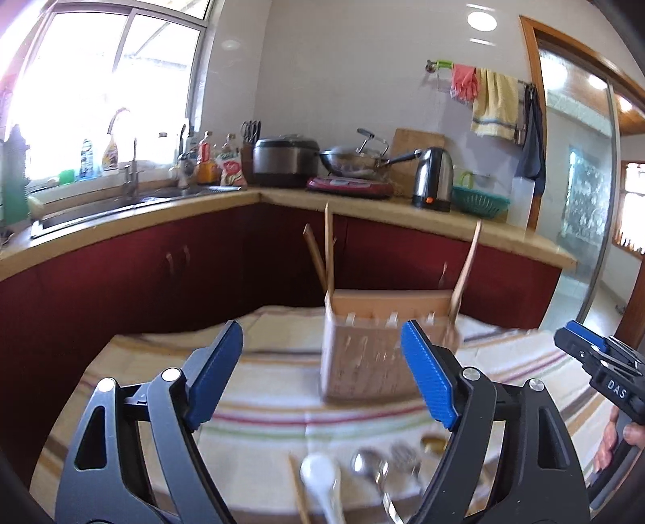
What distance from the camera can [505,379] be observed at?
0.32m

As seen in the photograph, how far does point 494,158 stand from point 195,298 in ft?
4.65

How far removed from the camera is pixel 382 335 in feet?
0.82

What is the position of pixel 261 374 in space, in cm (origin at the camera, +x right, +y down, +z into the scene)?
(-9.3, 17.2, 33.8)

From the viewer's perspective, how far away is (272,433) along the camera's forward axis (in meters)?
0.24

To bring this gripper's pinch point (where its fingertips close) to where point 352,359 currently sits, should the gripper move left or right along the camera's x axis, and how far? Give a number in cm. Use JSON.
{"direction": "right", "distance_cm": 3.3}

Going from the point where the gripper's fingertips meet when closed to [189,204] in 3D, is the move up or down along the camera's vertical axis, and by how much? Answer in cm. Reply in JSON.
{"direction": "up", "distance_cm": 19.1}

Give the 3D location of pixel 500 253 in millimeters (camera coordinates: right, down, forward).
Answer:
(516, -20, 591)

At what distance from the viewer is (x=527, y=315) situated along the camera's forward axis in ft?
1.95

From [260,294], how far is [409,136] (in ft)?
3.42

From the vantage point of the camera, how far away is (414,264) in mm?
718

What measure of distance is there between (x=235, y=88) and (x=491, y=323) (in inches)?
71.29

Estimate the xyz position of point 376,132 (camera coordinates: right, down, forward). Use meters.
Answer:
(0.284, -0.678, 1.181)

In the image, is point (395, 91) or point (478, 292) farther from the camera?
point (395, 91)

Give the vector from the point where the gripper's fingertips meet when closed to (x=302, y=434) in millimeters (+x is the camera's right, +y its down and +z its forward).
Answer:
(-24, 178, 118)

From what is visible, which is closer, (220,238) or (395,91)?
(220,238)

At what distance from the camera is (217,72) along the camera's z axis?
1.07 m

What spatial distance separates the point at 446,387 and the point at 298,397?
11.42 inches

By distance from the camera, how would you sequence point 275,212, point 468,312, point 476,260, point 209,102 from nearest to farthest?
point 476,260
point 468,312
point 275,212
point 209,102

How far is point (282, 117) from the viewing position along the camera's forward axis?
138.8 cm

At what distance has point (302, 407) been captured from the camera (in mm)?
289

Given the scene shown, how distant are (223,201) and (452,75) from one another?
45.55 inches

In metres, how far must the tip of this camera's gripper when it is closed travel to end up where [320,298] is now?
0.78

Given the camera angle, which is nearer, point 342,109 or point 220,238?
point 220,238

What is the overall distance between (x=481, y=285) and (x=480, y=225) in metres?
0.46

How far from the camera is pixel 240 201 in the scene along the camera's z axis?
2.653ft

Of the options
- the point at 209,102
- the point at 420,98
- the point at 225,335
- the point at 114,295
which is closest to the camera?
the point at 225,335
